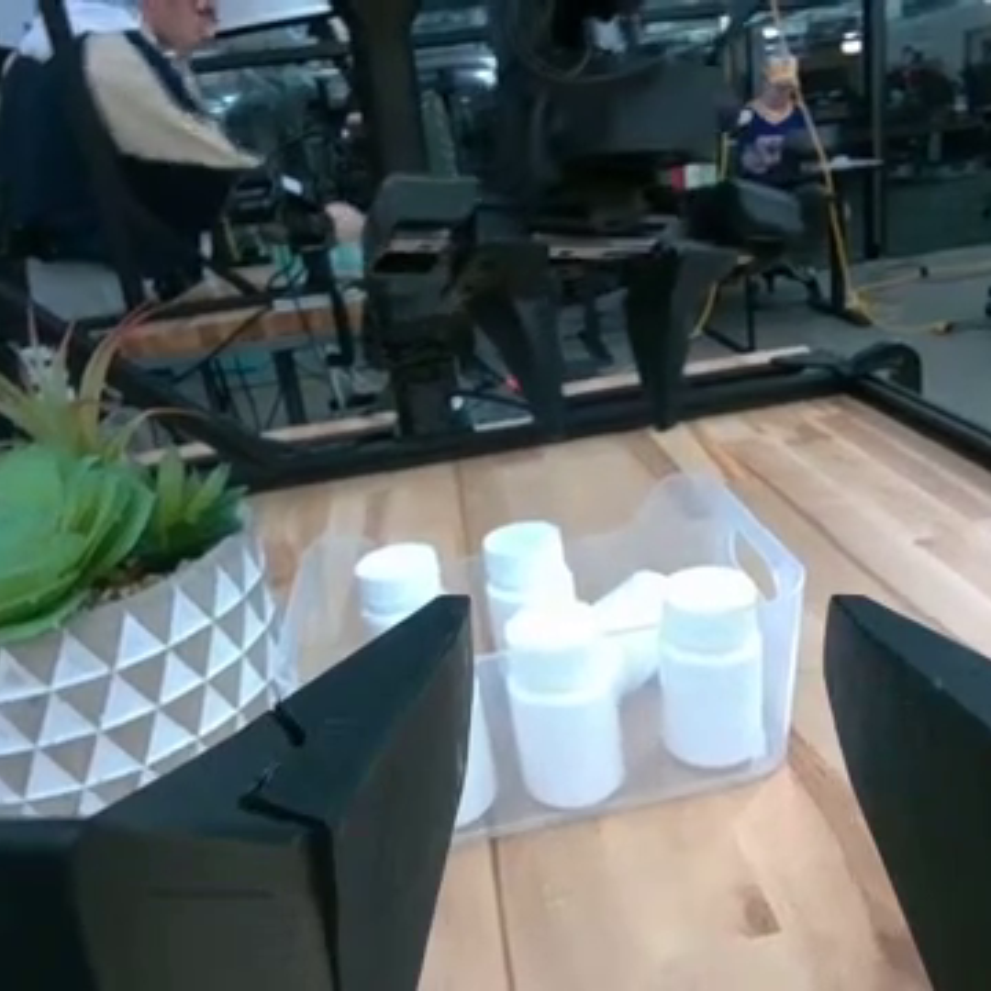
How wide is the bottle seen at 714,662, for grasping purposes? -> 36 millimeters
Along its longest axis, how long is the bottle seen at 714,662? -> 75 millimeters
